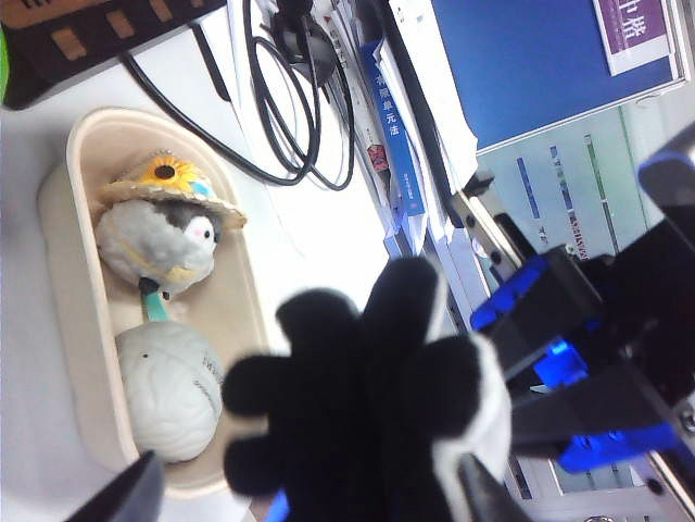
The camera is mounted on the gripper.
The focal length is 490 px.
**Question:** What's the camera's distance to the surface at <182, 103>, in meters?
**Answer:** Approximately 0.363 meters.

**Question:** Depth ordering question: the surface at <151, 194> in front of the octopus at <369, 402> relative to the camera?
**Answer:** nope

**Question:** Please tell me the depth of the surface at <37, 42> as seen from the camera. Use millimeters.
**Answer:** It's about 226 millimeters away.

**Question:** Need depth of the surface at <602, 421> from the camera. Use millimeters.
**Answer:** Roughly 161 millimeters from the viewpoint.

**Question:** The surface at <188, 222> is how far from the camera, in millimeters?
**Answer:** It's about 247 millimeters away.

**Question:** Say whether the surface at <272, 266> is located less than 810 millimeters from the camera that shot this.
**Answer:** yep

